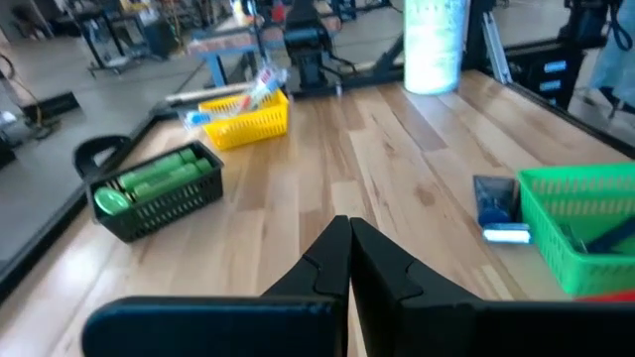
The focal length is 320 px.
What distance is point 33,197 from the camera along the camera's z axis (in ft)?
7.662

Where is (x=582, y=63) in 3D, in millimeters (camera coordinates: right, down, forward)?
(582, -260, 703)

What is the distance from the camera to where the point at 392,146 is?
0.488m

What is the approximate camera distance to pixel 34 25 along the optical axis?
15.351 ft

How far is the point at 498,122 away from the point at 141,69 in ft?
19.374

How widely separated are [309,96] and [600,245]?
0.563m

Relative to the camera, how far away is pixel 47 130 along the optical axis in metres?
3.421

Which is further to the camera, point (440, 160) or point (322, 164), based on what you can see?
point (322, 164)

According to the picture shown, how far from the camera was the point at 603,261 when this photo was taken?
0.703ft

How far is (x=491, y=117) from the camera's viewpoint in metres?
0.516

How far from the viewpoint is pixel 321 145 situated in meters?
0.525

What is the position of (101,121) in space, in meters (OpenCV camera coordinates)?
(-2.377, -0.656, 3.474)

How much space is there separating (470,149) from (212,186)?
35.7 centimetres

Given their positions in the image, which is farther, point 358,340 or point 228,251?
point 228,251

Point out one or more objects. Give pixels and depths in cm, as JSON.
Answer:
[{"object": "black tray", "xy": [157, 188], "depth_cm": 39.6}, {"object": "yellow tray", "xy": [244, 118], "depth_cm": 53.4}]

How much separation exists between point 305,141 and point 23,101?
179.28 inches

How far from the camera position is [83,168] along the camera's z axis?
1.854 feet
